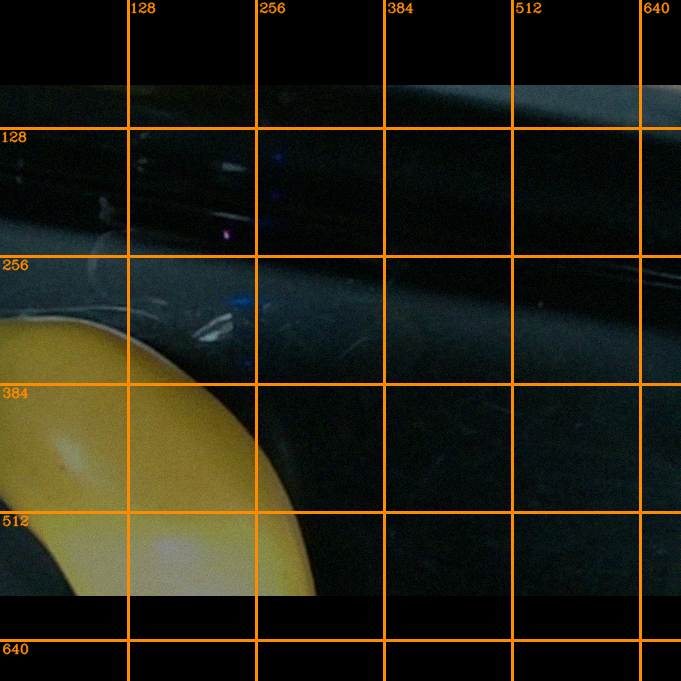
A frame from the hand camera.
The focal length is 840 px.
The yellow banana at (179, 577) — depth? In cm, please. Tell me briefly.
Looks like 11.9 cm.
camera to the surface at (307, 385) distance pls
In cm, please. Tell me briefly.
16.8 cm or so.
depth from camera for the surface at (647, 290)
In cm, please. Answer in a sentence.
Its depth is about 17.1 cm.
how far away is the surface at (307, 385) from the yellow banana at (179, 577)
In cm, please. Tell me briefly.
Just about 5.8 cm.
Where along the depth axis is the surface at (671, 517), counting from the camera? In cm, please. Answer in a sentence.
The surface at (671, 517) sits about 17.8 cm away.
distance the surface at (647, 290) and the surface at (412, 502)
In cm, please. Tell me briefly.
6.3 cm or so.
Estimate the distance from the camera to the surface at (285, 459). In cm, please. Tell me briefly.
About 17.0 cm.
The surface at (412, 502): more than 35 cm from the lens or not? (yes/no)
No.
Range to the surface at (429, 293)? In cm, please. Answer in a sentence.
The depth is 16.8 cm.
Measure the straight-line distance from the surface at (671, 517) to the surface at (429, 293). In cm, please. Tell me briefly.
Just about 7.1 cm.
